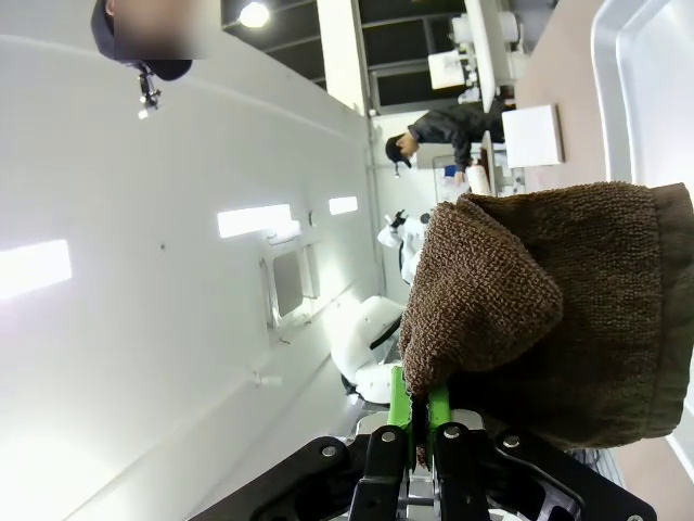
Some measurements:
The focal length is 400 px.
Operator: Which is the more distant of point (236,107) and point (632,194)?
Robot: Point (236,107)
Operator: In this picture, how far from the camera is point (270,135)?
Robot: Approx. 3224mm
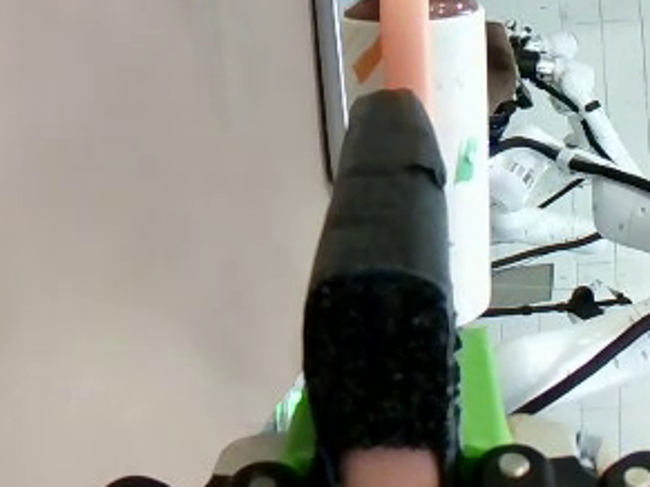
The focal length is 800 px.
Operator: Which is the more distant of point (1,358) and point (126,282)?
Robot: Point (126,282)
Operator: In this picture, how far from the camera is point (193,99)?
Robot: Approx. 520mm
